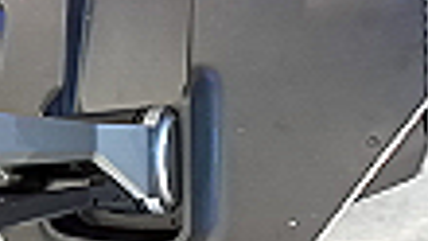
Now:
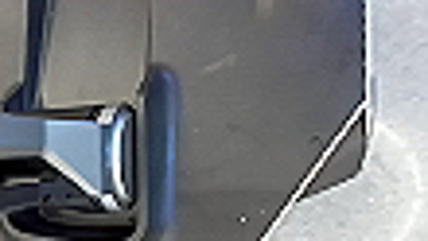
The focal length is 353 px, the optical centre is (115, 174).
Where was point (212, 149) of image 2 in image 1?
[258, 151]
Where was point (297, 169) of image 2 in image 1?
[352, 171]
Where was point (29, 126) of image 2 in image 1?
[81, 130]
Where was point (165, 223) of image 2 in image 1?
[209, 227]
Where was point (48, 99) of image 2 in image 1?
[87, 102]
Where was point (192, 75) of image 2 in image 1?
[237, 76]
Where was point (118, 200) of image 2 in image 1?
[164, 203]
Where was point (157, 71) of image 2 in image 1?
[200, 72]
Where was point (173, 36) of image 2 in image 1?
[216, 37]
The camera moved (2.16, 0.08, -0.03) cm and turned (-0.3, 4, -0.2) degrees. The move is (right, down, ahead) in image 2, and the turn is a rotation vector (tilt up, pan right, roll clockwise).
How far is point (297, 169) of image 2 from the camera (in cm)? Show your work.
In image 1: (352, 171)
Lens distortion: small
Without the rotation = (352, 171) rotated by (0.3, -4, 0.2) degrees = (318, 170)
Disparity in x = 318 - 297 = 21 px
Pixels from centre = 318 - 115 = 203 px
Depth = (focal length · move right - pixels from centre · move ahead) / disparity = (353 · 2.16 - 203 · (-0.03)) / 21 = (762.48 - (-6.09)) / 21 = 768.57 / 21 = 36.6 cm
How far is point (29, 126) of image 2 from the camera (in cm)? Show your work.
In image 1: (81, 130)
Lens distortion: small
Without the rotation = (81, 130) rotated by (0.3, -4, 0.2) degrees = (56, 128)
Disparity in x = 56 - 29 = 27 px
Pixels from centre = 56 - 115 = -59 px
Depth = (focal length · move right - pixels from centre · move ahead) / disparity = (353 · 2.16 - (-59) · (-0.03)) / 27 = (762.48 - 1.77) / 27 = 760.71 / 27 = 28.2 cm
